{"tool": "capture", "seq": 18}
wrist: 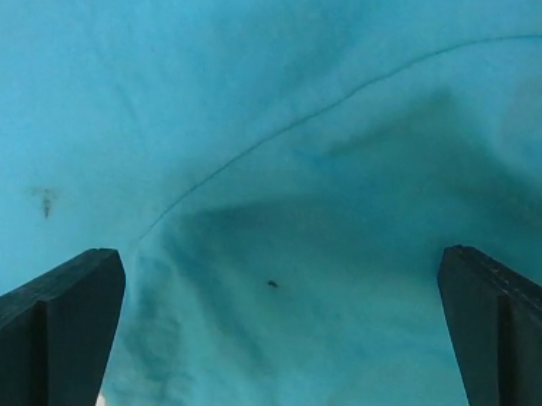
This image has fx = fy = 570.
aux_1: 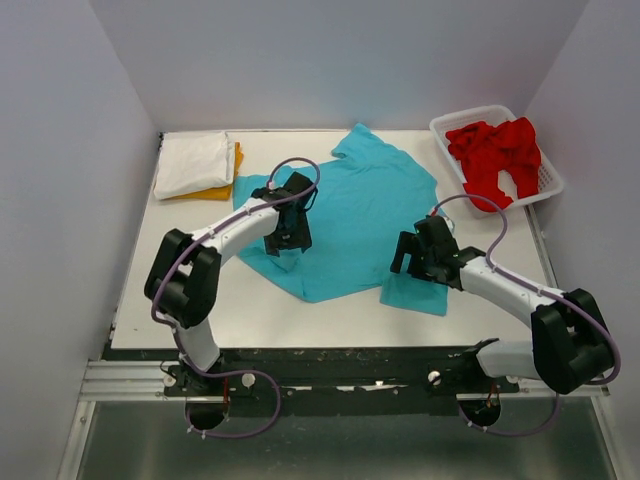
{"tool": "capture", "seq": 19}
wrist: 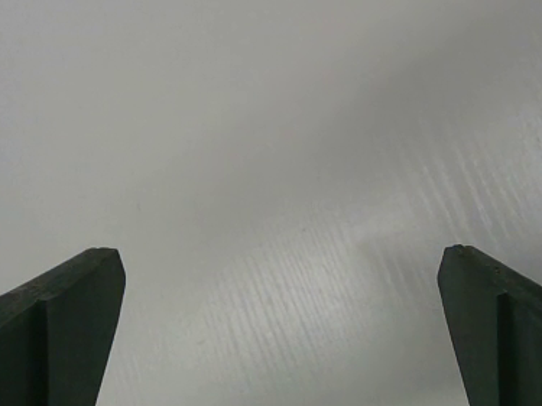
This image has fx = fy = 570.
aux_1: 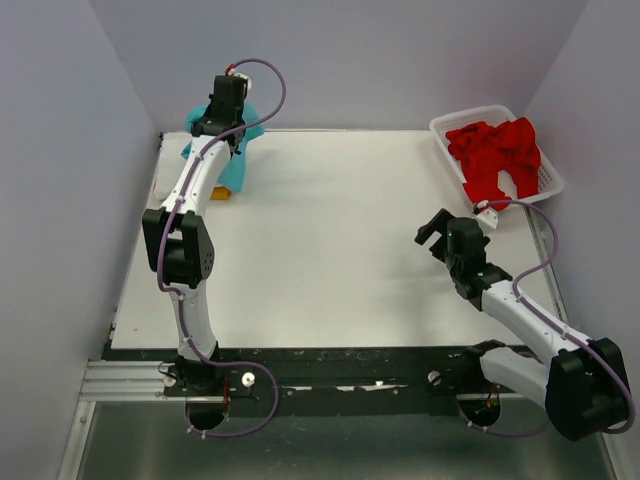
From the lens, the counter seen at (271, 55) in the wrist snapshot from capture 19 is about 0.26 meters away.
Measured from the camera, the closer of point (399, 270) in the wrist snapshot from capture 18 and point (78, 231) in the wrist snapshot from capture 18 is point (399, 270) in the wrist snapshot from capture 18.
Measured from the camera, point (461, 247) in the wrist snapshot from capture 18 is 0.14 meters away.
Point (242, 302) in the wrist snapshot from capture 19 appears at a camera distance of 0.26 meters.
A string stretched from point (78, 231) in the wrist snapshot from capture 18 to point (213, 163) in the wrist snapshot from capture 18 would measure 0.06 meters.
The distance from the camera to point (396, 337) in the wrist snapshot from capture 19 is 0.22 meters.
